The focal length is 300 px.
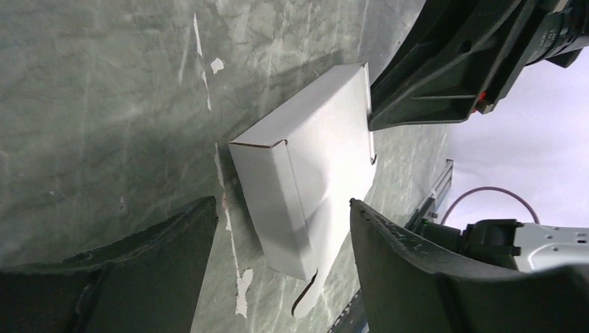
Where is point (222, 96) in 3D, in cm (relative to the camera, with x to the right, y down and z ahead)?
(-3.5, -3.6, 14.9)

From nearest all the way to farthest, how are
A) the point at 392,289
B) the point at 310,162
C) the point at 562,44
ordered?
the point at 392,289
the point at 310,162
the point at 562,44

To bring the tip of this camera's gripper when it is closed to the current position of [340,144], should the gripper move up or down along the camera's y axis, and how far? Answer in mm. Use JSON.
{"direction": "up", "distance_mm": 32}

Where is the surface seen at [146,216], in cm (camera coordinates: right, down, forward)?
(-6.3, 2.1, 12.7)

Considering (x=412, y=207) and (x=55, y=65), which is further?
(x=412, y=207)

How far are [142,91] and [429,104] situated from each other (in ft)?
0.65

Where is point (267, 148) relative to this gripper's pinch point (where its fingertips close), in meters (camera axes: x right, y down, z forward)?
(-0.005, -0.026, -0.020)

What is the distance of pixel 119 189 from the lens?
0.381 feet

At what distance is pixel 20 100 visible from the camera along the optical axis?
0.293 ft

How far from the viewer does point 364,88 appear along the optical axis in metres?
0.21

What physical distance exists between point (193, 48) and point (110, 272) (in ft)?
0.34

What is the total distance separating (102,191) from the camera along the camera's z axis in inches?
4.39

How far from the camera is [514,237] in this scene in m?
0.40

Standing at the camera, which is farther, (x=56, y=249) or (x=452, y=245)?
(x=452, y=245)

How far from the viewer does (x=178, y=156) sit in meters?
0.14

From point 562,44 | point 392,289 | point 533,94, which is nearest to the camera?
point 392,289

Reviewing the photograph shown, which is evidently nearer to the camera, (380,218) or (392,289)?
(392,289)

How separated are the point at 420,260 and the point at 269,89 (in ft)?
0.42

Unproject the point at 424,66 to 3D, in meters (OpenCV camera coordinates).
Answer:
(0.090, -0.070, 0.206)

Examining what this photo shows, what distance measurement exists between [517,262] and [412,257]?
1.365 ft

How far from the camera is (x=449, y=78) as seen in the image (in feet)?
0.69

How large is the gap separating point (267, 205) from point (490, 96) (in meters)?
0.19

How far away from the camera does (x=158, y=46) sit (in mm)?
120

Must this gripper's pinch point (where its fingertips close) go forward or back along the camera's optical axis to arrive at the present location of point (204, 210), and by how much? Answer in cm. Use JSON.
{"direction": "back", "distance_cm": 1.9}

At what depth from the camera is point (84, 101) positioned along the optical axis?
0.336ft

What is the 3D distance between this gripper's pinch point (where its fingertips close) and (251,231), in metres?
0.04

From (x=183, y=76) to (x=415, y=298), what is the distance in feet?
0.40
